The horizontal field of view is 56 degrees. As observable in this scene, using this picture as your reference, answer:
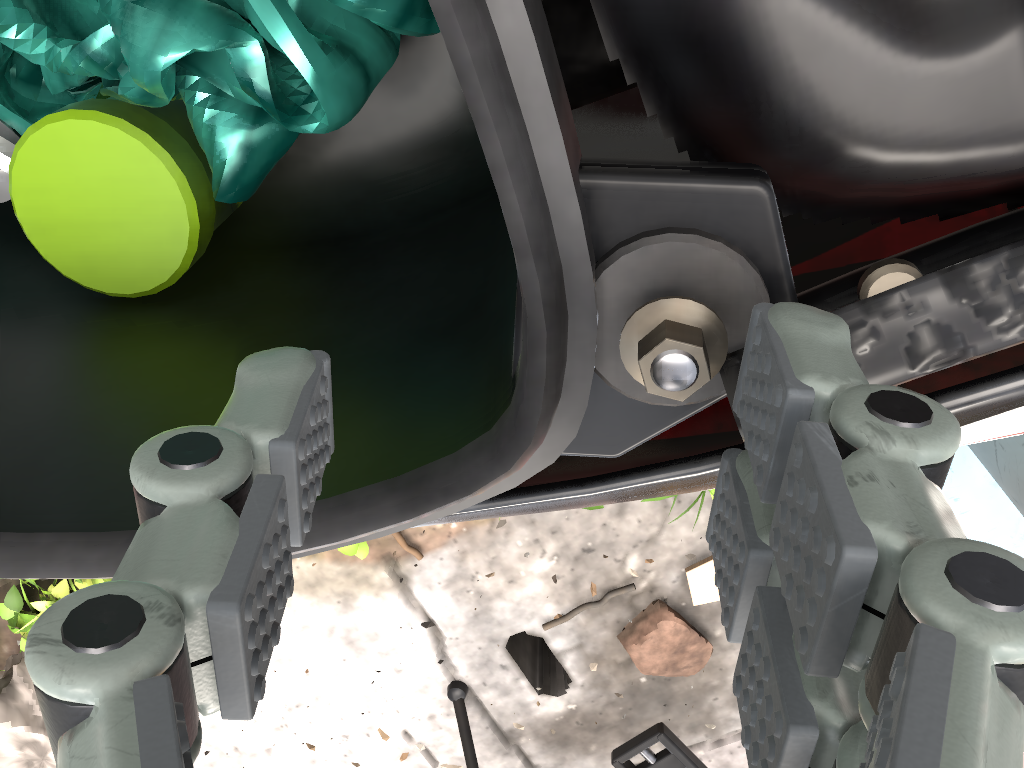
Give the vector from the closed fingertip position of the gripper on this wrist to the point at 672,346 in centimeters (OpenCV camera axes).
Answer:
(2.1, -1.4, -0.3)

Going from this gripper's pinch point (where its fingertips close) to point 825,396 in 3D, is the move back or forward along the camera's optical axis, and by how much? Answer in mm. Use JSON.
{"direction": "back", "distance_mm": 26}

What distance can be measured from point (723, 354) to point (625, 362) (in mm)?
15

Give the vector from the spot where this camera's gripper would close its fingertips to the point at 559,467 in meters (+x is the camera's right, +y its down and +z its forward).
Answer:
(0.008, 0.011, 0.077)

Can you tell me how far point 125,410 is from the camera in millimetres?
229

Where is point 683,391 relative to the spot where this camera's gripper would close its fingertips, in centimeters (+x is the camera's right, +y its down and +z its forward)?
(2.4, -0.7, 0.1)

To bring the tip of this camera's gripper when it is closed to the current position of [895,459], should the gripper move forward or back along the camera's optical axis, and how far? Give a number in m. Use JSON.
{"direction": "back", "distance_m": 0.037}

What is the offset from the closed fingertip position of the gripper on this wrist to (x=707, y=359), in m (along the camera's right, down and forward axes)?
(0.027, -0.012, 0.000)

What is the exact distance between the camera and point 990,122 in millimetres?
133

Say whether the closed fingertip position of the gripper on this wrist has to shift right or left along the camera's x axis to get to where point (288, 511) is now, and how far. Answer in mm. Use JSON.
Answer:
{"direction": "left", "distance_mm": 33}

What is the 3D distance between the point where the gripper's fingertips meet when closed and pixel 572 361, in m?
0.019

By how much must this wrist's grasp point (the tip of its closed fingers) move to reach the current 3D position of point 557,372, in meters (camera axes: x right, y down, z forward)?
(0.005, -0.010, 0.007)

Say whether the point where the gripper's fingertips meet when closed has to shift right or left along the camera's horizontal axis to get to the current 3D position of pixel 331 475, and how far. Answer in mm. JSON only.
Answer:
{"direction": "left", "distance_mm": 38}

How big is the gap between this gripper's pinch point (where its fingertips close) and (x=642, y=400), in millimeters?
29

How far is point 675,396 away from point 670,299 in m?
0.015

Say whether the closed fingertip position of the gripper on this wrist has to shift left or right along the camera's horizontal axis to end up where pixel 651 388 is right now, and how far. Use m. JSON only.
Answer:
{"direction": "right", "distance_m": 0.019}

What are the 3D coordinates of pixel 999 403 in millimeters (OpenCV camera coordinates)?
(81, 3, 160)

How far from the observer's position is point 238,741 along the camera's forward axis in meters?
1.186

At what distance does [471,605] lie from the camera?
108.3cm

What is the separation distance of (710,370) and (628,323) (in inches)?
0.60
